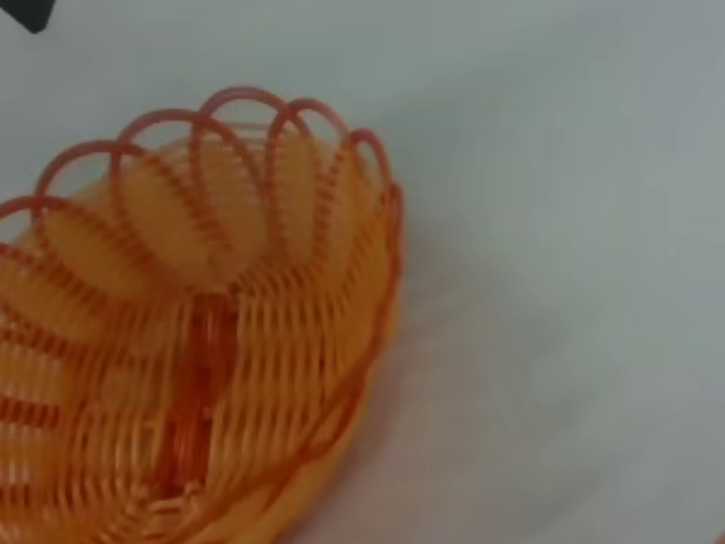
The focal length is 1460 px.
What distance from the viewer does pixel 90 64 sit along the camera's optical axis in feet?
1.957

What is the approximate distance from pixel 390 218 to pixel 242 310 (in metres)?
0.050

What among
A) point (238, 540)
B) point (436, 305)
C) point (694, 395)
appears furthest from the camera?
point (436, 305)

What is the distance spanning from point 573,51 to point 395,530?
214 mm

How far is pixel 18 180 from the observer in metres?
0.542

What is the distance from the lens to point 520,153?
1.555 feet

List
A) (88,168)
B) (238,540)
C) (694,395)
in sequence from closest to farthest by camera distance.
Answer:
(238,540)
(694,395)
(88,168)

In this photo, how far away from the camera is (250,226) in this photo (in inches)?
17.02

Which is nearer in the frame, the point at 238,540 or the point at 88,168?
the point at 238,540

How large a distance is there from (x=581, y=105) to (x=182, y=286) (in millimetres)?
150

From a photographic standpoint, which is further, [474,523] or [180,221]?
[180,221]

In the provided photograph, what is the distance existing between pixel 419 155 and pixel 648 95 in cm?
7.8

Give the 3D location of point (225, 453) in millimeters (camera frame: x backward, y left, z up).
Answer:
(-376, 35, -47)

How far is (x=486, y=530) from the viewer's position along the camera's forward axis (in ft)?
1.177

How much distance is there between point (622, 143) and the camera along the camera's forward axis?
46.5cm

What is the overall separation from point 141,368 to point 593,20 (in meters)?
0.216

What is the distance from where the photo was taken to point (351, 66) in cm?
54.4

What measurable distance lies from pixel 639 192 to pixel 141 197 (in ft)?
0.492

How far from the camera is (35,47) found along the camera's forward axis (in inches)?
24.45

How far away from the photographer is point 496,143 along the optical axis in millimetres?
482

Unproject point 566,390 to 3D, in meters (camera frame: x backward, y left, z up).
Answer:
(-0.388, -0.054, -0.031)

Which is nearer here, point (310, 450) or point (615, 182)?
point (310, 450)

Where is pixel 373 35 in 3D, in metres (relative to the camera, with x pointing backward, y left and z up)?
(-0.557, -0.004, 0.091)
